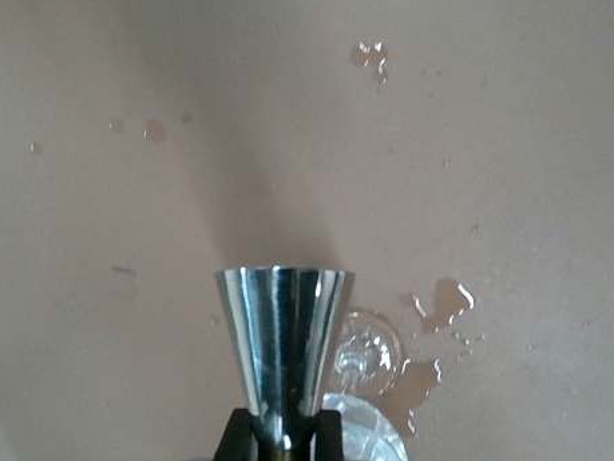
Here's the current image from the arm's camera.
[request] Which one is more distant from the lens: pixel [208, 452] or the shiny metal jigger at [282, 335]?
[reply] Pixel [208, 452].
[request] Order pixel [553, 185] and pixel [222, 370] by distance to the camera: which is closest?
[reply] Pixel [553, 185].
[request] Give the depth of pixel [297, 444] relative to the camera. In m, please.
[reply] 0.138 m.
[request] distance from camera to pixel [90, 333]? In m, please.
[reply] 0.412 m.
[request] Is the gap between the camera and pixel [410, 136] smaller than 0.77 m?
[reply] Yes.
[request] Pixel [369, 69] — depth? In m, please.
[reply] 0.335 m.
